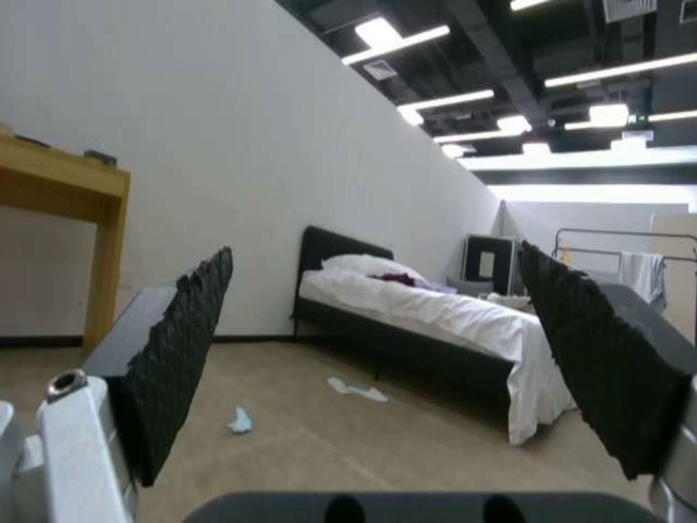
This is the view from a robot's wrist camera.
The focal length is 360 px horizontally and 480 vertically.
Q: The spot at pixel (412, 361) or the spot at pixel (203, 439): which one is farther away from the camera?
A. the spot at pixel (203, 439)
B. the spot at pixel (412, 361)
A: B
Q: how far away is the spot at pixel (271, 256) from the spot at pixel (131, 219)
A. 0.3 metres
B. 2.0 metres
C. 1.1 metres
D. 0.6 metres
A: C
Q: Is the camera closer to the spot at pixel (271, 256) than to the spot at pixel (131, 219)?
A. No
B. Yes
A: A
Q: Measure how far the spot at pixel (412, 361) and the spot at pixel (354, 317) are from each other.
A. 0.3 metres
B. 0.6 metres
A: B
Q: Report the point-to-point distance between the spot at pixel (203, 439) and the spot at pixel (426, 208).
A. 7.0 metres
B. 4.0 metres
A: B
Q: Of the spot at pixel (354, 317) and the spot at pixel (470, 83), which one is farther from the camera?
A. the spot at pixel (470, 83)
B. the spot at pixel (354, 317)
A: A
Q: Estimate the camera's range to the spot at pixel (426, 208).
A. 4.9 metres
B. 1.3 metres
C. 9.4 metres
D. 2.5 metres
A: A
